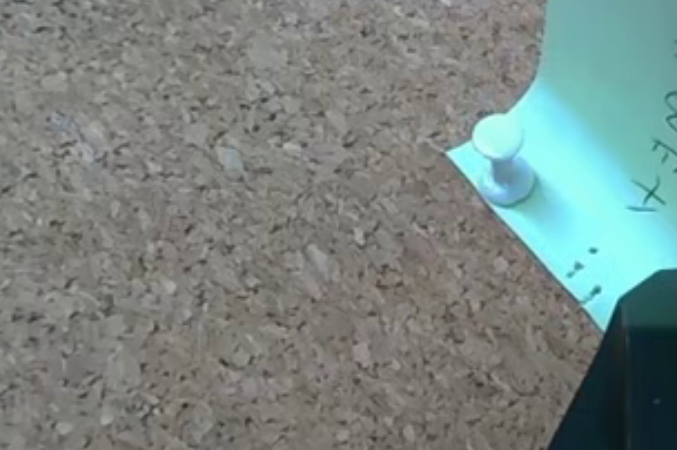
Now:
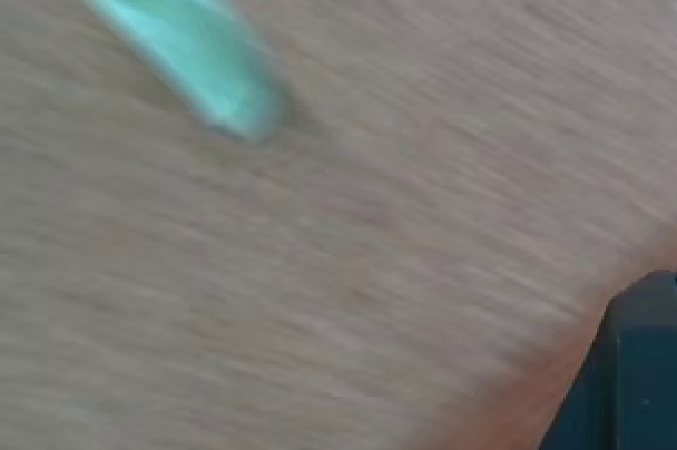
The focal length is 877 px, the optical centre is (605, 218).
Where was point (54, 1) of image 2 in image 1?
[457, 214]
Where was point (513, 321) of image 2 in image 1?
out of view
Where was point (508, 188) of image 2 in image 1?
out of view
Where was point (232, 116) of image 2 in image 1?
out of view
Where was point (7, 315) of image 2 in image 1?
out of view
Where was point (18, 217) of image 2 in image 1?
out of view
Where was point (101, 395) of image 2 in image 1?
out of view
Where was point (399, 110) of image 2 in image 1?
out of view
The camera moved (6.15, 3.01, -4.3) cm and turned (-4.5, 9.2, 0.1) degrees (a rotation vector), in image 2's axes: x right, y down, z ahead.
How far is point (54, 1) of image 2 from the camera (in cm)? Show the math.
Same point in image 1: (457, 214)
Lens distortion: too large to triangulate
Depth by eye ≈ 15.8 cm
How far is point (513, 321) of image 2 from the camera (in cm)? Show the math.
Same point in image 1: out of view, so can't triangulate
Depth by eye ≈ 16.0 cm
